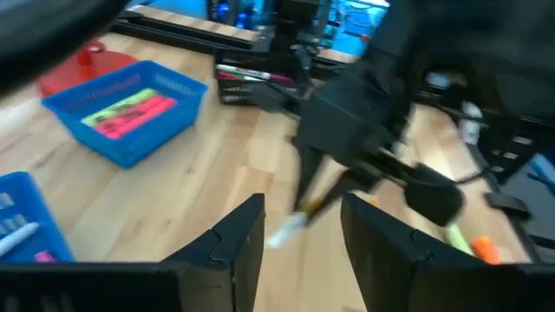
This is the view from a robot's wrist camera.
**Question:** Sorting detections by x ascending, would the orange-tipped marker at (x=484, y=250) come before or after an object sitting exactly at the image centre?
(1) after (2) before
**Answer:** 1

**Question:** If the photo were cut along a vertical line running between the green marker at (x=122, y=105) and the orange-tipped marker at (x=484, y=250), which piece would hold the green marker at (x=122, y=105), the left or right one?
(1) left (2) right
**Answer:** 1

